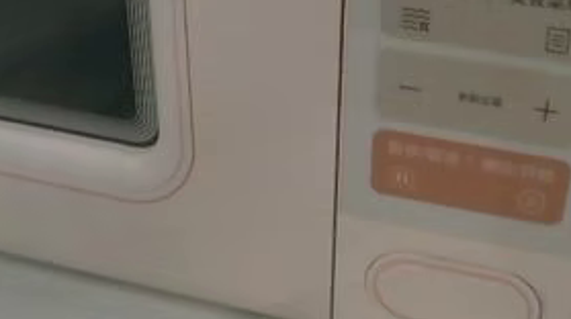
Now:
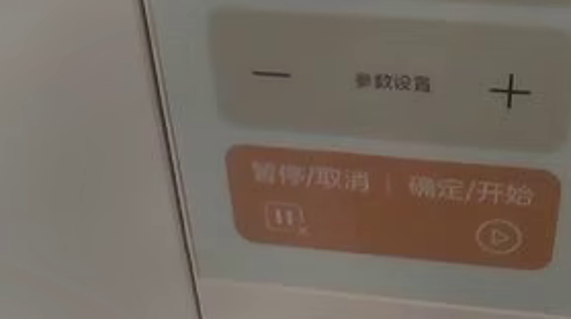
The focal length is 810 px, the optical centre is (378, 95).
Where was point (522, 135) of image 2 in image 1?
[551, 138]
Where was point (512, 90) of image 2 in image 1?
[547, 110]
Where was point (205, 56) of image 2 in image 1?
[373, 74]
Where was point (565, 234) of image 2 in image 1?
out of view
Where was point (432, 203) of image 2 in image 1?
[494, 176]
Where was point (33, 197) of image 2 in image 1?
[244, 153]
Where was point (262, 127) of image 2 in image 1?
[399, 120]
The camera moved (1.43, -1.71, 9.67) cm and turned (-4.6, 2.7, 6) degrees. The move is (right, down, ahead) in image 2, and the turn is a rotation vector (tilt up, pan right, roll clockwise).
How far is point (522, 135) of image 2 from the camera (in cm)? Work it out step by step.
In image 1: (551, 138)
Lens distortion: small
With the camera's turn undone = (551, 138) rotated by (4.6, -2.7, -6) degrees = (512, 57)
Disparity in y = 57 - 135 = -78 px
Pixels from centre = 57 - 95 = -38 px
Depth = (focal length * move down - pixels from centre * move ahead) / disparity = (810 * (-1.71) - (-38) * 9.67) / (-78) = (-1385.1 - (-367.46)) / (-78) = -1017.64 / (-78) = 13.0 cm
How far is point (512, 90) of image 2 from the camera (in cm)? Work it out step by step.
In image 1: (547, 110)
Lens distortion: small
With the camera's turn undone = (547, 110) rotated by (4.6, -2.7, -6) degrees = (505, 29)
Disparity in y = 29 - 90 = -61 px
Pixels from centre = 29 - 95 = -66 px
Depth = (focal length * move down - pixels from centre * move ahead) / disparity = (810 * (-1.71) - (-66) * 9.67) / (-61) = (-1385.1 - (-638.22)) / (-61) = -746.88 / (-61) = 12.2 cm
